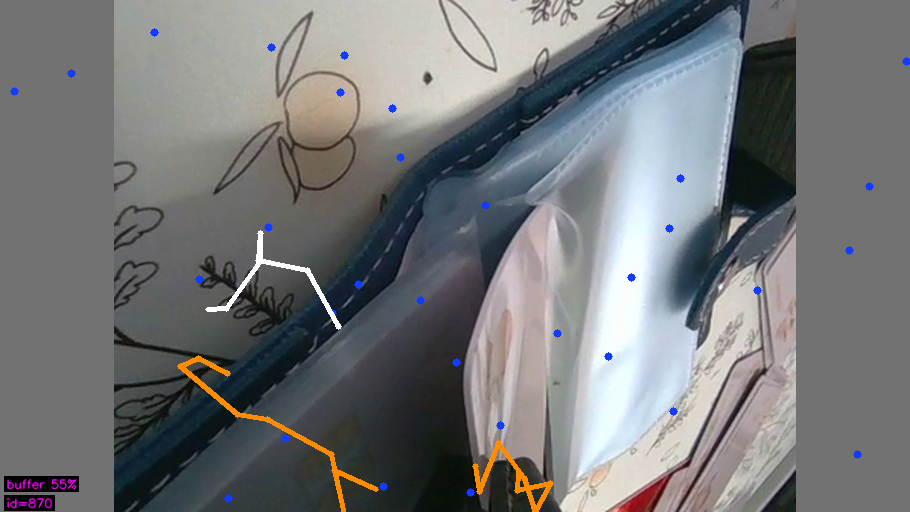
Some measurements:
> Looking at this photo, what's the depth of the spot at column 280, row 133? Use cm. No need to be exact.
7 cm
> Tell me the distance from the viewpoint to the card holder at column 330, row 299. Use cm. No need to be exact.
8 cm
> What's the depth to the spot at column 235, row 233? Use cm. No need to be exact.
7 cm
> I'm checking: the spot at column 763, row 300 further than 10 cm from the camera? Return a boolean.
True
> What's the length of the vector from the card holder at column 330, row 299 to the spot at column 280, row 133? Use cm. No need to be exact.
2 cm
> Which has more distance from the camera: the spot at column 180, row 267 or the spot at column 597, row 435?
The spot at column 597, row 435
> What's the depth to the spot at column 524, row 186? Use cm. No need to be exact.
9 cm
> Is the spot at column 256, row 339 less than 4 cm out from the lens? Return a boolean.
False
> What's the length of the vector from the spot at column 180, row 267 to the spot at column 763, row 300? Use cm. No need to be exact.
20 cm
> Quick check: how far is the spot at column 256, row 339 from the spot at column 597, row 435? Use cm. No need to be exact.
9 cm
